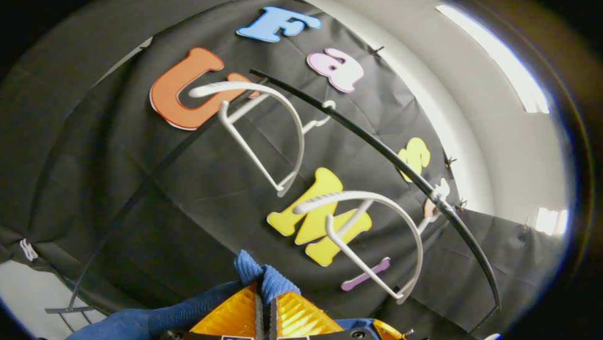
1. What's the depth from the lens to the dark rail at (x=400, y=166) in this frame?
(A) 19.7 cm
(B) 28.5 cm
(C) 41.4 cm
B
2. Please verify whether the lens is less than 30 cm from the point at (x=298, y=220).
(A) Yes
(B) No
B
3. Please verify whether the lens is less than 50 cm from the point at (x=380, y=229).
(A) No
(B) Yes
A
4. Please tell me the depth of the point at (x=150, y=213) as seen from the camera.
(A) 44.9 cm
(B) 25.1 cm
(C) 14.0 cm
A
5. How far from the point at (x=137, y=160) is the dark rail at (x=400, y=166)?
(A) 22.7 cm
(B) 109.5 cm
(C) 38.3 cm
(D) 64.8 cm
D
